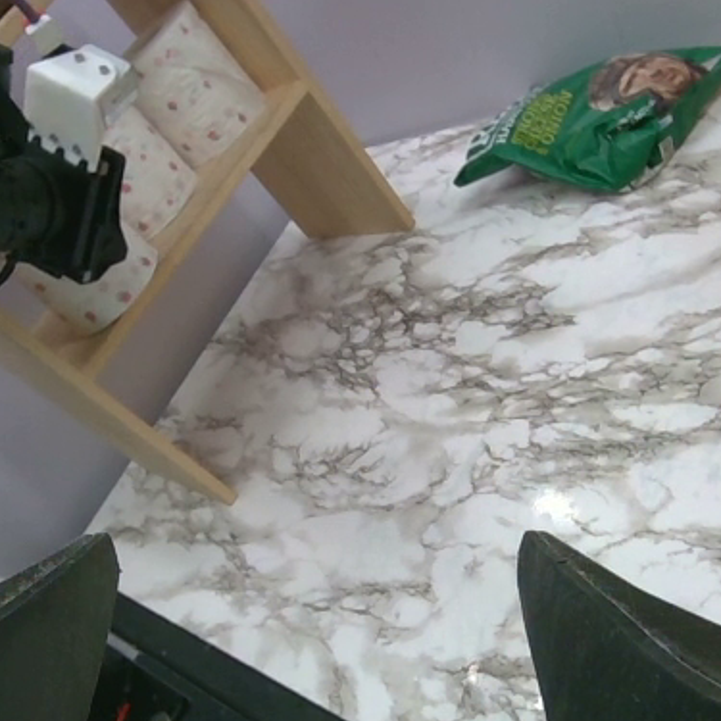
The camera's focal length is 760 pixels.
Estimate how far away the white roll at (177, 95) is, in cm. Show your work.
Physical size ≈ 10.1 cm
Edges: (150, 118), (229, 54)
Apparent size = sqrt((229 - 150)^2 + (118 - 54)^2) = 102 px
Distance from the camera = focal length * physical size / apparent size = 760 * 10.1 / 102 = 75.3 cm
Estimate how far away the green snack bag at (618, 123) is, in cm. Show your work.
Physical size ≈ 25.3 cm
Edges: (457, 177), (716, 91)
Apparent size = sqrt((716 - 457)^2 + (177 - 91)^2) = 273 px
Distance from the camera = focal length * physical size / apparent size = 760 * 25.3 / 273 = 70.4 cm
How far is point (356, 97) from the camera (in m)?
1.032
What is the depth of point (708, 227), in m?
0.619
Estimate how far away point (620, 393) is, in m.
0.579
